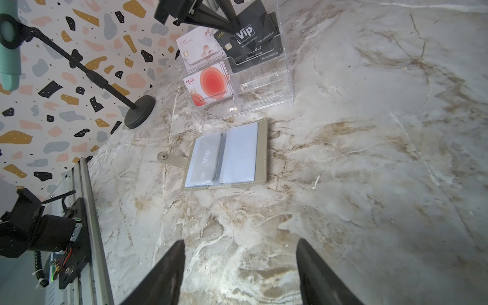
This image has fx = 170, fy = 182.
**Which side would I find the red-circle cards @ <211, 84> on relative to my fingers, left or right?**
left

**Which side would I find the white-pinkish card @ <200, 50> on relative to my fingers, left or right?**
left

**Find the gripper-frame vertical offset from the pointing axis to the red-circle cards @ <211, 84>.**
1.9 in up

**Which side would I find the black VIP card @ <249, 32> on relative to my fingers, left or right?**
right

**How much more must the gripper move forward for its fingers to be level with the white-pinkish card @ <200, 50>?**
about 12.0 in

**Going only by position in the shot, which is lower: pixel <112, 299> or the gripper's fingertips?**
pixel <112, 299>

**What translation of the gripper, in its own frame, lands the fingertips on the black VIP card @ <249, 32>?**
0.4 in right; 4.8 in up; 9.6 in forward

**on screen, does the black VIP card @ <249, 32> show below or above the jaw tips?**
above

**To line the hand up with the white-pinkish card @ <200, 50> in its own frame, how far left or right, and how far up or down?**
3.1 in left; 4.1 in up

